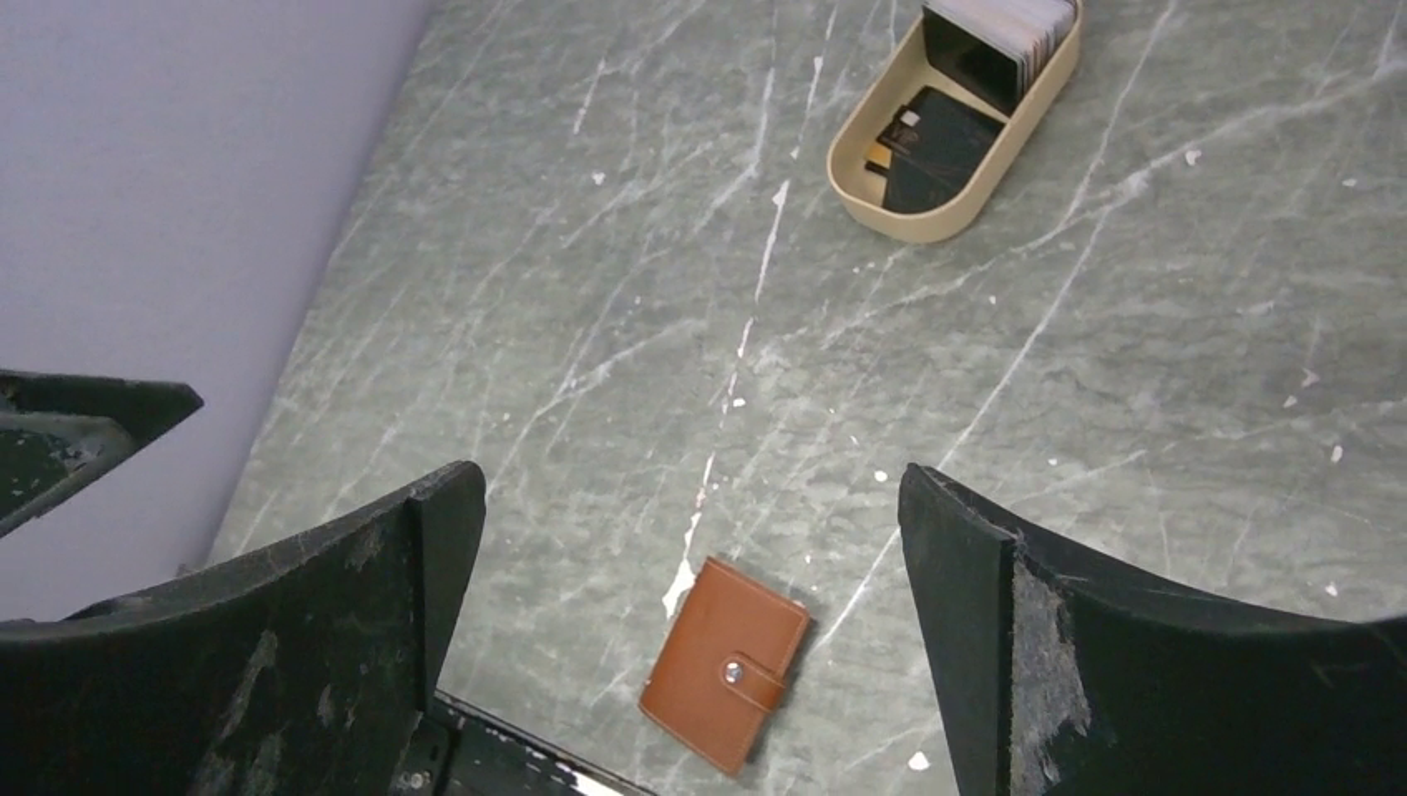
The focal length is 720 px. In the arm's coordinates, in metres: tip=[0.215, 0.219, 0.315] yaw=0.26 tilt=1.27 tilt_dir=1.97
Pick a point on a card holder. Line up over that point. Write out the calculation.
Card holder: at (715, 687)
Spot straight below the gripper: (929, 605)
Offset right in the picture ≈ -0.128 m
Offset up in the picture ≈ -0.045 m
Picture right, in the arm's axes = (cos(yaw), sin(yaw)) = (cos(0.26), sin(0.26)) = (0.966, 0.257)
Picture up, in the arm's axes = (-sin(yaw), cos(yaw)) = (-0.257, 0.966)
Move = offset right × picture right + offset up × picture up = -0.128 × (0.966, 0.257) + (-0.045) × (-0.257, 0.966) = (-0.112, -0.076) m
New position = tip + move = (0.215, 0.219) + (-0.112, -0.076) = (0.103, 0.143) m
Length of the move = √((-0.112)² + (-0.076)²) = 0.135 m
Lined up already (within 0.02 m)? 0.135 ≥ 0.02, so no
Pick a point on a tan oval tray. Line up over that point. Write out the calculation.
Tan oval tray: at (921, 228)
Spot straight below the gripper: (929, 605)
Offset right in the picture ≈ 0.023 m
Offset up in the picture ≈ 0.231 m
Picture right, in the arm's axes = (cos(yaw), sin(yaw)) = (cos(0.26), sin(0.26)) = (0.966, 0.257)
Picture up, in the arm's axes = (-sin(yaw), cos(yaw)) = (-0.257, 0.966)
Move = offset right × picture right + offset up × picture up = 0.023 × (0.966, 0.257) + 0.231 × (-0.257, 0.966) = (-0.037, 0.229) m
New position = tip + move = (0.215, 0.219) + (-0.037, 0.229) = (0.178, 0.448) m
Length of the move = √((-0.037)² + 0.229²) = 0.232 m
Lined up already (within 0.02 m)? 0.232 ≥ 0.02, so no
